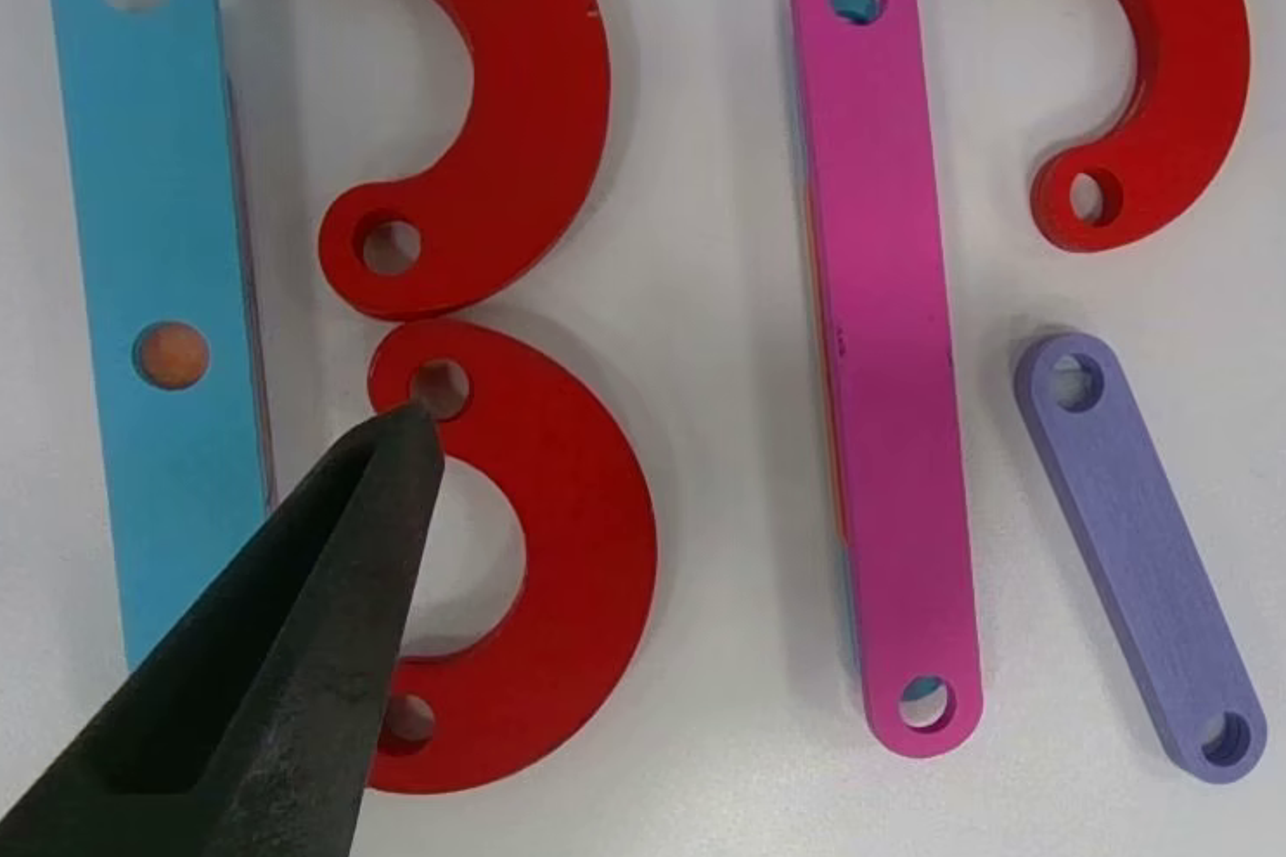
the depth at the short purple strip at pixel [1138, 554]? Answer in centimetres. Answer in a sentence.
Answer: In camera coordinates, the short purple strip at pixel [1138, 554] has a depth of 19.5 cm.
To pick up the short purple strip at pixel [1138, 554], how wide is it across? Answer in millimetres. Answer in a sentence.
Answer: The breadth of the short purple strip at pixel [1138, 554] is about 20 mm.
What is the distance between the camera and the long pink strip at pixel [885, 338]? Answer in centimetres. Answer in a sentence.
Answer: The long pink strip at pixel [885, 338] sits 18.2 cm from the camera.
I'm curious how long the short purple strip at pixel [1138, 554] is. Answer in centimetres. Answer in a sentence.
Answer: Tip to tip, the short purple strip at pixel [1138, 554] measures about 8.8 cm.
